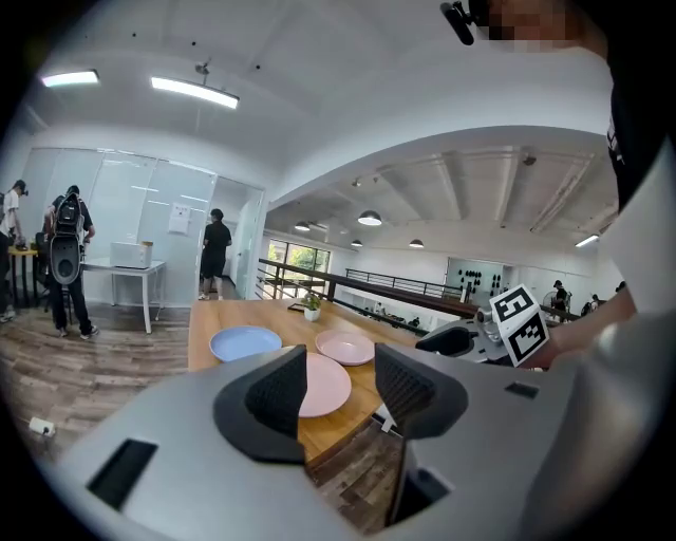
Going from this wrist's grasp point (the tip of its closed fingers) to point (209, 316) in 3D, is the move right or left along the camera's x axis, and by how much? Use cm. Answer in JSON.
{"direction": "left", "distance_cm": 62.5}

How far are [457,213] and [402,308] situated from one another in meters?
3.97

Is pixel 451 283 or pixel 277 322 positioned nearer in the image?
pixel 277 322

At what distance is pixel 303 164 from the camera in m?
2.17

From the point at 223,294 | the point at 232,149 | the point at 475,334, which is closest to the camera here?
the point at 475,334

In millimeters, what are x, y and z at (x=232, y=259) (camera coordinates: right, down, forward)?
(-3406, -344, 4625)

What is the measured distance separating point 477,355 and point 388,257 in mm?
6772

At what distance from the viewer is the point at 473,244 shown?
4895mm

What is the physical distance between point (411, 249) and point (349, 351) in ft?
21.13

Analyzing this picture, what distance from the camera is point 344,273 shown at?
705.4cm

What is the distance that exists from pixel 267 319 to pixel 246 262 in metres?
2.57

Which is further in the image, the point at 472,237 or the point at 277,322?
the point at 472,237

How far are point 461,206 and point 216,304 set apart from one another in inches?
242.38

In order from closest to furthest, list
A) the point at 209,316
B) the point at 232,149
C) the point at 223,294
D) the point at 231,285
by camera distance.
the point at 209,316 < the point at 232,149 < the point at 223,294 < the point at 231,285

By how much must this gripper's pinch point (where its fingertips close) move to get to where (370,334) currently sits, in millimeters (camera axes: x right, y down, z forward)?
(161, 287, 688)

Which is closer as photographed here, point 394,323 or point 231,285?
point 394,323

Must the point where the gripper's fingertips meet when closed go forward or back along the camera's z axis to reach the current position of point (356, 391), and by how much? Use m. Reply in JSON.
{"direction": "forward", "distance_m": 0.278}

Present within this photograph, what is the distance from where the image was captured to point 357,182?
3.06 metres

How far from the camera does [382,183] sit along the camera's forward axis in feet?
12.14

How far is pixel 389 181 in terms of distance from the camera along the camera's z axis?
3.63m

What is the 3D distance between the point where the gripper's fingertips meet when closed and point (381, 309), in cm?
670.2

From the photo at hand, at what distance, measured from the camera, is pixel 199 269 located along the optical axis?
212.6 cm

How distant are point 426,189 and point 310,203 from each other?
3783 millimetres

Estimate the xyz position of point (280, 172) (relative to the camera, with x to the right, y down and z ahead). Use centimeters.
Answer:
(-115.4, -195.4, 281.0)

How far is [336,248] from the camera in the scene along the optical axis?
6799mm

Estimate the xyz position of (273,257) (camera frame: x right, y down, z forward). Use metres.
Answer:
(-2.416, -0.473, 5.674)

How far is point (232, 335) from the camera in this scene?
51.8 cm
